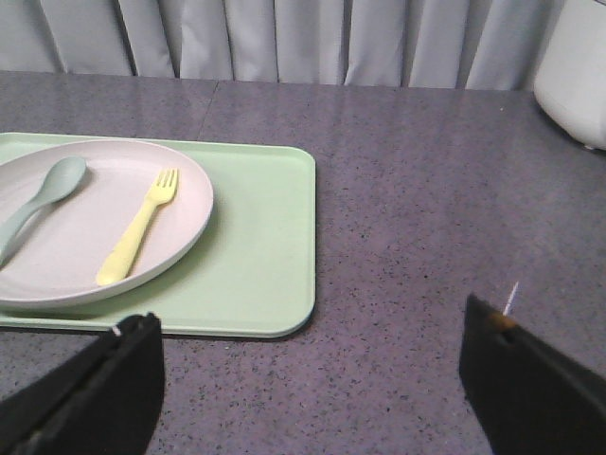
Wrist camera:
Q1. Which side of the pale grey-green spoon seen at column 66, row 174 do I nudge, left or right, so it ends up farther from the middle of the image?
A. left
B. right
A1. B

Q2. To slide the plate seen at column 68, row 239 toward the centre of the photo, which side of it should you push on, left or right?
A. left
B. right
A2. A

